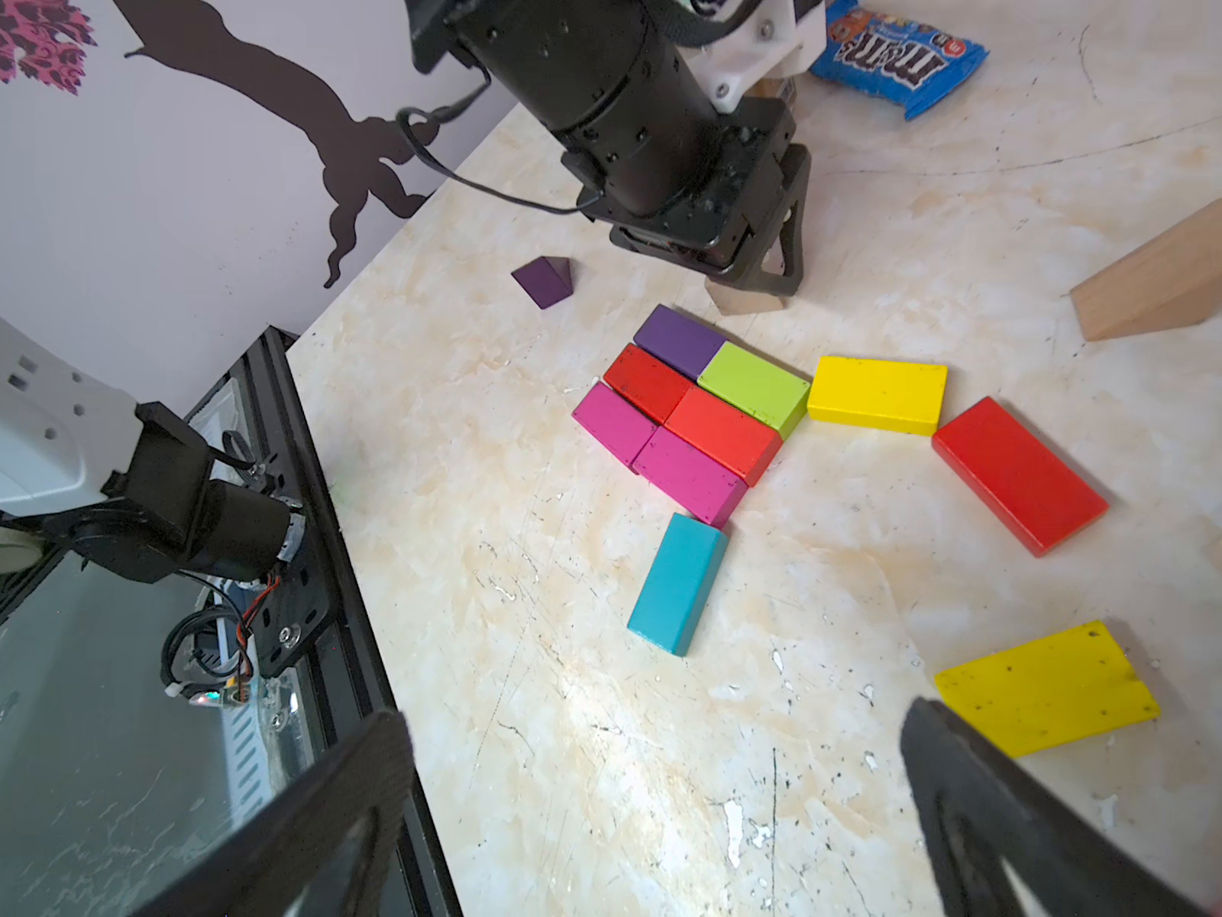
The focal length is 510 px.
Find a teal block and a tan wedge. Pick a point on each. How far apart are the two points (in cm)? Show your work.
Teal block: pixel (677, 584), depth ≈ 26.0 cm
Tan wedge: pixel (1160, 273), depth ≈ 21.5 cm
Difference in the image plane ≈ 24.1 cm
Depth difference = 26.0 - 21.5 = 4.5 cm
Straight-line distance = √(difference in the image plane² + depth difference²) = √(24.1² + 4.5²) = 24.5 cm
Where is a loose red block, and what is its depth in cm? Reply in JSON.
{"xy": [1019, 475], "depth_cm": 21.6}
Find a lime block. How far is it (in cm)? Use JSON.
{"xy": [754, 388], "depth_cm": 28.7}
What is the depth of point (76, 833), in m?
0.394
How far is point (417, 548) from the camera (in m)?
0.367
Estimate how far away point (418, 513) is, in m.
0.381
